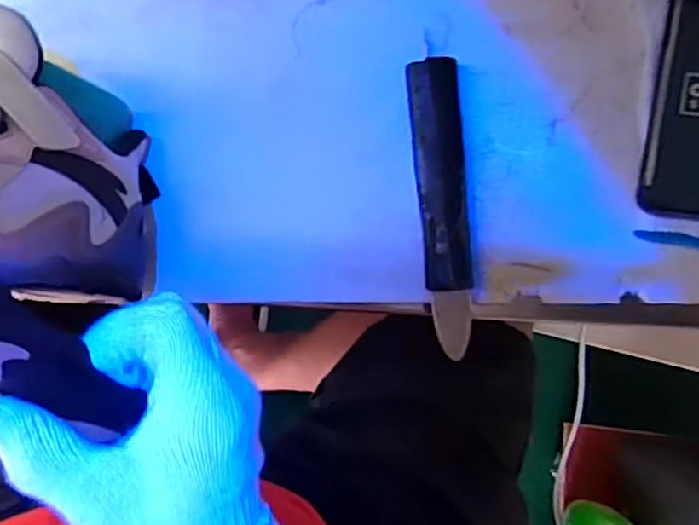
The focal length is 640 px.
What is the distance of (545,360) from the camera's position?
97.6 cm

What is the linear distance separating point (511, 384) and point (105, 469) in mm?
418

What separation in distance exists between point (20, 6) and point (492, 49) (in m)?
0.284

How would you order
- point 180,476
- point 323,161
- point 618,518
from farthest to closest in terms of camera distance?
point 618,518
point 323,161
point 180,476

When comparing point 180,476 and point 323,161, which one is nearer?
point 180,476

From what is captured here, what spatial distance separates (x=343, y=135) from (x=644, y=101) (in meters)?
0.163

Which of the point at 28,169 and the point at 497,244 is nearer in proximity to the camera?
the point at 28,169

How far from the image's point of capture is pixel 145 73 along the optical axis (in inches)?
14.84

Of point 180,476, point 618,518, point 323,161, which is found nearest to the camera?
point 180,476

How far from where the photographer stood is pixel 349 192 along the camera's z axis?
384 mm

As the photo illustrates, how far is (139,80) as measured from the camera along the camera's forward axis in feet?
1.236

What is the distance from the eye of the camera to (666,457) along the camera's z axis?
0.891m

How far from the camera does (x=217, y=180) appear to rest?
38.2 centimetres

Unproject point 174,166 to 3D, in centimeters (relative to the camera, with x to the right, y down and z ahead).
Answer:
(-10.8, -5.9, 37.9)

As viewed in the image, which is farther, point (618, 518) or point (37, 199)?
point (618, 518)

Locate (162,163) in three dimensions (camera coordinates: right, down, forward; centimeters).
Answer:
(-11.6, -6.1, 37.8)

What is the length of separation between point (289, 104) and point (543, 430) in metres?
0.747

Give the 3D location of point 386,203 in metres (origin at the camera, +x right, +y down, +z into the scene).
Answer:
(0.018, -0.035, 0.382)

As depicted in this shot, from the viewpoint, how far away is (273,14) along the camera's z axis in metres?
0.380

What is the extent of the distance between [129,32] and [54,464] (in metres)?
0.262

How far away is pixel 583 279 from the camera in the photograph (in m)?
0.394

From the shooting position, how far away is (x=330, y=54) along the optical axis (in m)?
0.384

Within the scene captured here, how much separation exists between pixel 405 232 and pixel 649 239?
13.1cm
